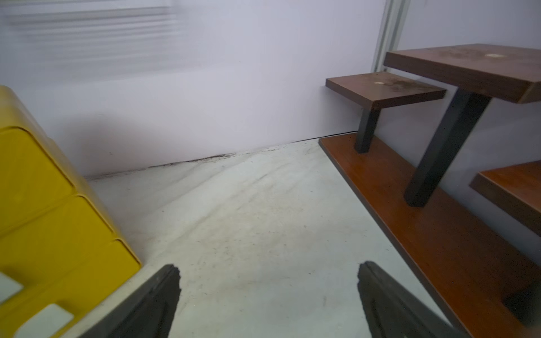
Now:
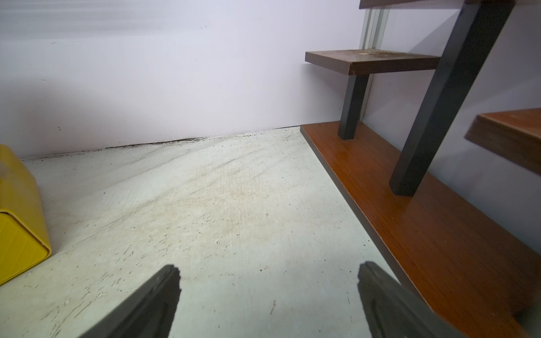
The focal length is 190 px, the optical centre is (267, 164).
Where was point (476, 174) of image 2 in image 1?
hidden
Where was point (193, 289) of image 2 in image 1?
[261, 290]
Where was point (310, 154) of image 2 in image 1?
[331, 167]
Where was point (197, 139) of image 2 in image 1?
[227, 155]
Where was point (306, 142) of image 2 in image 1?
[326, 155]
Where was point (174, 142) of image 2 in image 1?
[208, 159]
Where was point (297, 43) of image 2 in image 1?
[317, 69]
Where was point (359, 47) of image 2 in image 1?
[372, 69]
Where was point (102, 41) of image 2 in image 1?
[151, 79]
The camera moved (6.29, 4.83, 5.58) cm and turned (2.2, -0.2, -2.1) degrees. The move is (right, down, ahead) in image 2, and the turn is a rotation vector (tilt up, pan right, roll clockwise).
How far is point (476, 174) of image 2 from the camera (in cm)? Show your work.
Same point in image 1: hidden, so can't triangulate
Estimated depth: about 25.0 cm
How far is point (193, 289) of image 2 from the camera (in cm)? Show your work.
Same point in image 1: (261, 290)
Lens distortion: small, but non-square pixels can throw off triangulation
Estimated depth: about 19.5 cm
